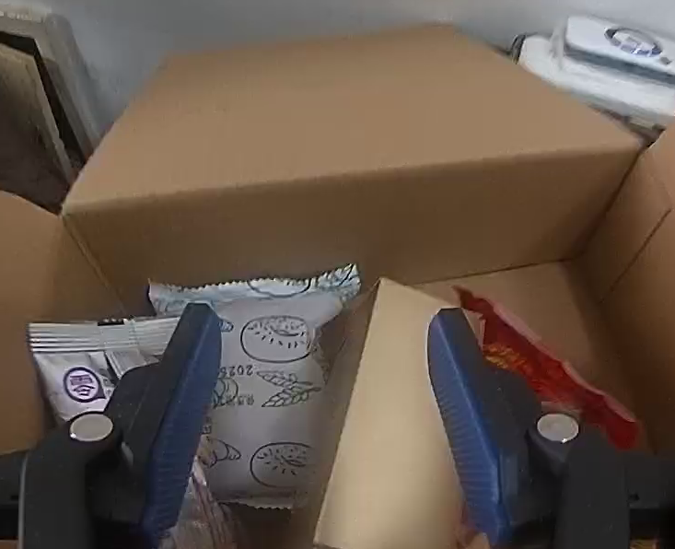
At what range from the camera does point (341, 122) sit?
235mm

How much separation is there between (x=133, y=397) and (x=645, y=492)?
0.08 m

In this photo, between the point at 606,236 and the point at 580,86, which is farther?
the point at 580,86

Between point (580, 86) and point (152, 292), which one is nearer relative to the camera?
point (152, 292)

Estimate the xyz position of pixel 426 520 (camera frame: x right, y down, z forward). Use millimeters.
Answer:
(27, 76, 160)

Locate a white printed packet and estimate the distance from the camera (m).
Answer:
(280, 379), 0.202 m

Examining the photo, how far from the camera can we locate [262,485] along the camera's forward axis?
194 mm

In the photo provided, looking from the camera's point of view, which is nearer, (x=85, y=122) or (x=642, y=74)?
(x=642, y=74)

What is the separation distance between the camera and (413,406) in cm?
17.7

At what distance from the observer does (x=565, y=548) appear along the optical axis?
2.40 inches

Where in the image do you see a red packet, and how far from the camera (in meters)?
(552, 369), 0.202 meters

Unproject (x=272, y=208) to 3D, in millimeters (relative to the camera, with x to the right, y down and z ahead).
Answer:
(-24, -24, 202)

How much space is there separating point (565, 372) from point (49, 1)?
649 mm

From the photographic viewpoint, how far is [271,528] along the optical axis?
0.20 meters

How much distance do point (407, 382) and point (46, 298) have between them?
121mm

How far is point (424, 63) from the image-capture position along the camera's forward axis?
31.3 cm

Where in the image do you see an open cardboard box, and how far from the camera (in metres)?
(349, 185), 0.199 metres

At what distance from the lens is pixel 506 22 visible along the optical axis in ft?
1.25

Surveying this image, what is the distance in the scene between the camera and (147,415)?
0.09m

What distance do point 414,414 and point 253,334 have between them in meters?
0.07

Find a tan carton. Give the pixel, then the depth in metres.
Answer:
(395, 434), 0.170 metres
